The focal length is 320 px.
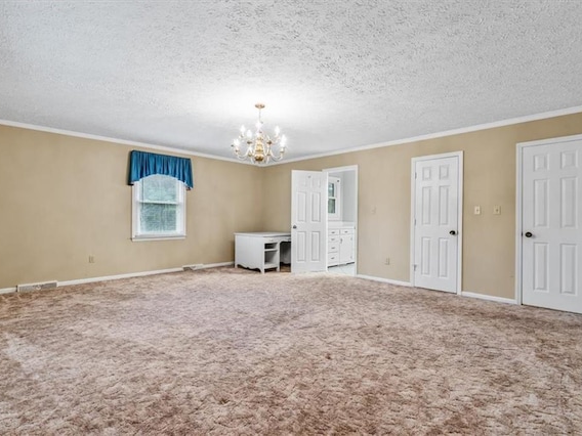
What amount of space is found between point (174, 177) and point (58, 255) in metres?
2.36

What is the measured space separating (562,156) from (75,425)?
17.9 ft

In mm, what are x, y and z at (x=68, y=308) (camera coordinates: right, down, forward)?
(-2718, 1105, 3831)

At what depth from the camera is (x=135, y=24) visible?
2216mm

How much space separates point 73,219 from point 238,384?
14.8ft

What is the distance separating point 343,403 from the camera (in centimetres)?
199

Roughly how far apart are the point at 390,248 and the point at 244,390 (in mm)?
4212

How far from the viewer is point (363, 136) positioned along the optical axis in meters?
5.43

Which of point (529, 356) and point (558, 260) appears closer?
point (529, 356)

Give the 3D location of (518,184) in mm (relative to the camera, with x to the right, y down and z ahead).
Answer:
(3027, -443, 4397)

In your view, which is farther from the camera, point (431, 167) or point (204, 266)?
point (204, 266)

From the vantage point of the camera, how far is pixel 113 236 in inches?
219

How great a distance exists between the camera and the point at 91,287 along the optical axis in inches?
196

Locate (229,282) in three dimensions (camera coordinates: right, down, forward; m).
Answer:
(-1.06, 1.11, 5.47)

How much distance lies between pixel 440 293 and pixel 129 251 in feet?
17.4

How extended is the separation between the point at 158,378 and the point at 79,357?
81 centimetres

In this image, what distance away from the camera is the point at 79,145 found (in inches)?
205

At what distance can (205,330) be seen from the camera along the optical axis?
3.21 meters

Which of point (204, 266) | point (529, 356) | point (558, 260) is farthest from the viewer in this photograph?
point (204, 266)

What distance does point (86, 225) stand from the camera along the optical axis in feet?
17.3

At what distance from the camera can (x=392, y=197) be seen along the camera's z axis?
573 centimetres

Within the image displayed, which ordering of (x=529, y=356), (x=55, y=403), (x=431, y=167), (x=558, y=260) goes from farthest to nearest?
1. (x=431, y=167)
2. (x=558, y=260)
3. (x=529, y=356)
4. (x=55, y=403)
